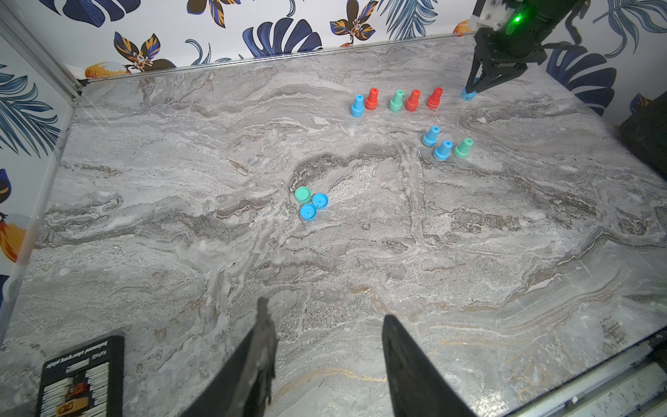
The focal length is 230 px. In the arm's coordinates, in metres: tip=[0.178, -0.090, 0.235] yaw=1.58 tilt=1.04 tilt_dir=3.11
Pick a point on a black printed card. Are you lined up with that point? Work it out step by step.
Black printed card: pixel (80, 375)
Where the gripper would land if it went straight down: (315, 347)
Error right in the image ≈ -0.247 m
Error up in the image ≈ -0.024 m
Image right, in the arm's axes = (cos(yaw), sin(yaw)) = (cos(1.58), sin(1.58)) = (-0.009, 1.000)
Image up, in the arm's axes = (-sin(yaw), cos(yaw)) = (-1.000, -0.009)
Move = error right × image right + error up × image up = -0.247 × (-0.009, 1.000) + (-0.024) × (-1.000, -0.009) = (0.026, -0.247) m
Target = tip + move = (0.178, -0.090) + (0.026, -0.247) = (0.204, -0.337) m
Distance to move = √(0.026² + (-0.247)²) = 0.248 m
Lined up (within 0.02 m)? 0.248 ≥ 0.02, so no
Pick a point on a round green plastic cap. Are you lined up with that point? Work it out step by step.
Round green plastic cap: pixel (303, 194)
Where the gripper would land if it went straight down: (315, 347)
Error right in the image ≈ -0.025 m
Error up in the image ≈ 0.206 m
Image right, in the arm's axes = (cos(yaw), sin(yaw)) = (cos(1.58), sin(1.58)) = (-0.009, 1.000)
Image up, in the arm's axes = (-sin(yaw), cos(yaw)) = (-1.000, -0.009)
Move = error right × image right + error up × image up = -0.025 × (-0.009, 1.000) + 0.206 × (-1.000, -0.009) = (-0.206, -0.027) m
Target = tip + move = (0.178, -0.090) + (-0.206, -0.027) = (-0.028, -0.117) m
Distance to move = √((-0.206)² + (-0.027)²) = 0.208 m
Lined up (within 0.02 m)? 0.208 ≥ 0.02, so no
